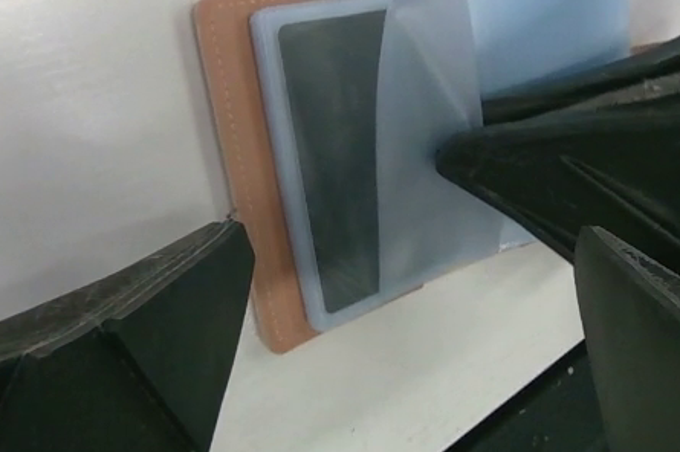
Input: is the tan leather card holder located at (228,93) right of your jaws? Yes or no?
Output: no
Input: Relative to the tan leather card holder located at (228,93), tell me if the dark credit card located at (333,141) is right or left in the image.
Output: right
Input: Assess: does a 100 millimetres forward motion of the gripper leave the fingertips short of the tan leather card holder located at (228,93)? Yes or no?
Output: no
